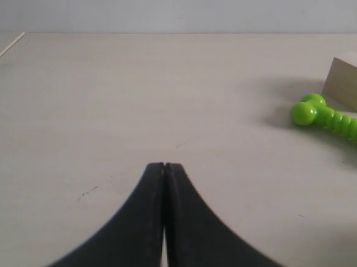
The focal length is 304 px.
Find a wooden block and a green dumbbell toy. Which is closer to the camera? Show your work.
Wooden block: at (347, 81), depth ≈ 42.6 cm
Green dumbbell toy: at (330, 118), depth ≈ 38.4 cm
Comparison: 38.4 < 42.6
Closer: green dumbbell toy
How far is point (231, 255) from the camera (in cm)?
6.2
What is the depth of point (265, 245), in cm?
27.5
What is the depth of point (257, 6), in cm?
62.1
